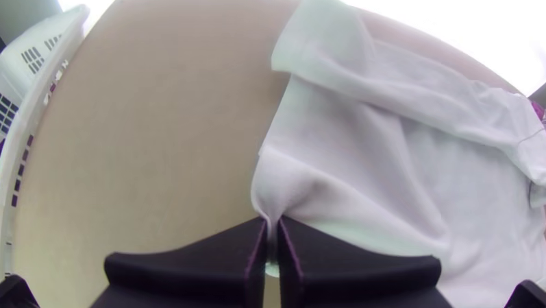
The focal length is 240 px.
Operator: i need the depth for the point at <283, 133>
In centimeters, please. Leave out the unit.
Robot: 21
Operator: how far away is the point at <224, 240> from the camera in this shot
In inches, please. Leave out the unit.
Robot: 3
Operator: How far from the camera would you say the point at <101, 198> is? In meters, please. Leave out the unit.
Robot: 0.16
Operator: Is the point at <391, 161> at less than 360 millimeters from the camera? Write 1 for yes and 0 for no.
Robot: 1
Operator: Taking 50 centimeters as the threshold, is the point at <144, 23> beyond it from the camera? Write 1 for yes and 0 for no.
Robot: 0
